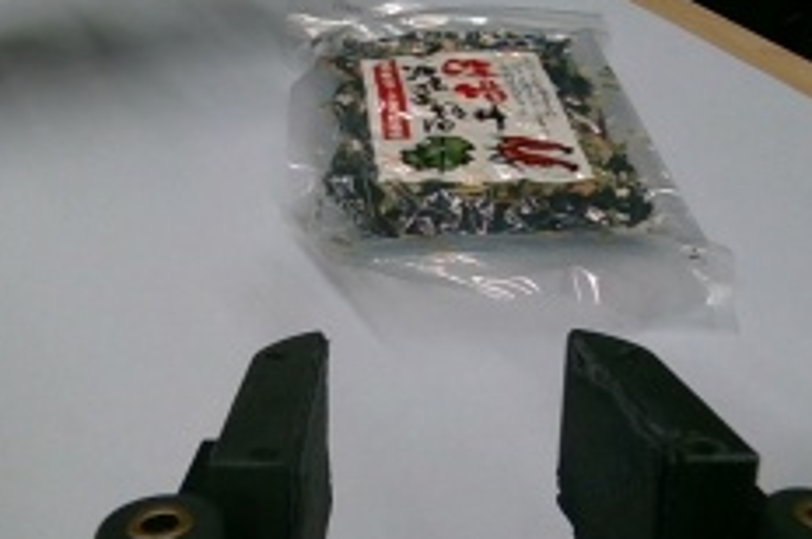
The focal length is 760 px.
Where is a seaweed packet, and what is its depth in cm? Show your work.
Location: (488, 187)
Endpoints: (291, 157), (662, 168)
Size in pixels = √((662 − 291)² + (168 − 157)²) = 371 px
Real size ≈ 17.7 cm
Depth = focal length × real size / size in pixels = 760 × 17.7 / 371 = 36.3 cm
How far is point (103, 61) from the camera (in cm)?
43.3
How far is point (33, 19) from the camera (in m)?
0.466
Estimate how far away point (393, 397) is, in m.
0.279
